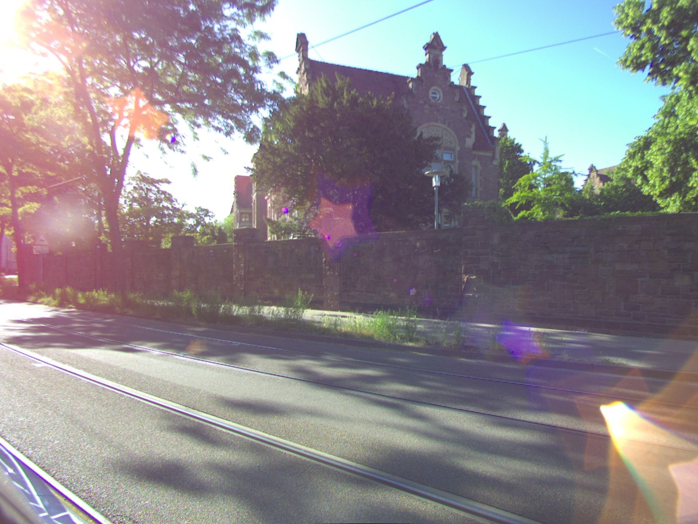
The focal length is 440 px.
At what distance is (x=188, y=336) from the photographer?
10379 millimetres

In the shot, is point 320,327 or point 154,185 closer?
point 320,327

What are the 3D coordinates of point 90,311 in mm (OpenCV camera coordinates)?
(-9475, 1755, 16518)

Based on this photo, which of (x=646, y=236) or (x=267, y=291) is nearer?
(x=646, y=236)

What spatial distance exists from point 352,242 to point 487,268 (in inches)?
170

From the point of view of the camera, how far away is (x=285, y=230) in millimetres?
22478

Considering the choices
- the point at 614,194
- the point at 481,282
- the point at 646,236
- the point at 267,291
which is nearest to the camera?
the point at 646,236

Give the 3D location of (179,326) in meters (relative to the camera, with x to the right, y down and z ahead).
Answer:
(-4.58, 1.71, 12.07)

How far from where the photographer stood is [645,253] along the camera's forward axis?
8.08m

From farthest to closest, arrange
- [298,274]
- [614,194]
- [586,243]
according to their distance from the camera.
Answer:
[614,194], [298,274], [586,243]

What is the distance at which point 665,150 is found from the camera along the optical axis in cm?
1413

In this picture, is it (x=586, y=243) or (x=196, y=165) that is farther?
(x=196, y=165)

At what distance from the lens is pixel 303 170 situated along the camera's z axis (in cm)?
2233

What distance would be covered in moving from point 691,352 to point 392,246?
7078 millimetres

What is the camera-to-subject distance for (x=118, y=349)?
8917 millimetres

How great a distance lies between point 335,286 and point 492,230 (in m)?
5.20

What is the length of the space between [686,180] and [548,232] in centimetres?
843

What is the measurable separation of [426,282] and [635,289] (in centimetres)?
471

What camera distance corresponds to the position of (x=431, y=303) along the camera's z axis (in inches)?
441

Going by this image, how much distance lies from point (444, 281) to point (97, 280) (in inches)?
890

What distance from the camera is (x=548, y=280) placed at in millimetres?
9283

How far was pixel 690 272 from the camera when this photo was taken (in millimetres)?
7654

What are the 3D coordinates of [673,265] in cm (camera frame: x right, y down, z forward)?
(604, 6, 781)
